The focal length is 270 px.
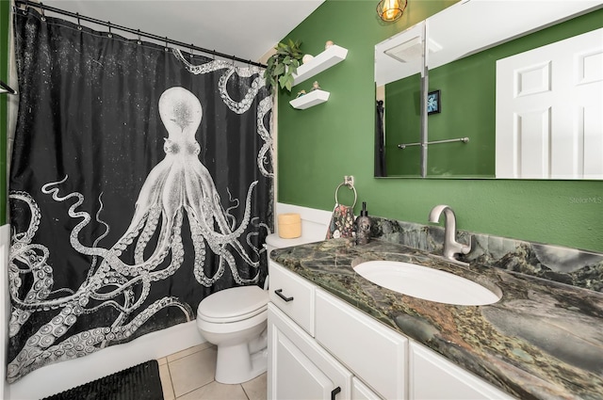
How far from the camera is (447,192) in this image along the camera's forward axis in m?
1.14

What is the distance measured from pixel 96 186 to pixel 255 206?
1.04 meters

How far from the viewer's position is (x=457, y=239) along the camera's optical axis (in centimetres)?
108

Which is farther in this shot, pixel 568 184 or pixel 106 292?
pixel 106 292

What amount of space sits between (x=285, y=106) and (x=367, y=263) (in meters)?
1.58

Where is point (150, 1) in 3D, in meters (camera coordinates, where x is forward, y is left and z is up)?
(1.69, 0.96, 1.26)

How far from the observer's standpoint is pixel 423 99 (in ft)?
4.01

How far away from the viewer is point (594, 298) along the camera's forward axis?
710mm

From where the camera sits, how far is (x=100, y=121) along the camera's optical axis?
1.61 metres

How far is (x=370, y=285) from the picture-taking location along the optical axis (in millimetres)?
796

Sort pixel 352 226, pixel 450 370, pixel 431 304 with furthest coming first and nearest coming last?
pixel 352 226, pixel 431 304, pixel 450 370

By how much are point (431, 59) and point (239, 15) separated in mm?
1351

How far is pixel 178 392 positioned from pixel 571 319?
6.07 feet

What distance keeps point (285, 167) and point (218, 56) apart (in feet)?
3.67

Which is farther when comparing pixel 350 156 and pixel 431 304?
pixel 350 156

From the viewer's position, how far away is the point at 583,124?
2.63 feet

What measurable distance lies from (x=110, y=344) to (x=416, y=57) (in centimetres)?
239

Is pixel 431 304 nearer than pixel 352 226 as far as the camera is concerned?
Yes

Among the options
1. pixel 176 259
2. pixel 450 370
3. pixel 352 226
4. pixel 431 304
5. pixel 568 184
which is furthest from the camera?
pixel 176 259

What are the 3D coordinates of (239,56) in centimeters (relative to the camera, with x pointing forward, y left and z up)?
(244, 56, 131)

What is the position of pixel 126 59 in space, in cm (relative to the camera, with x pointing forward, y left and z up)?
(167, 110, 88)

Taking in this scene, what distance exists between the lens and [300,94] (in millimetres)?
1914

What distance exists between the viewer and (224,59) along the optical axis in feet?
7.45
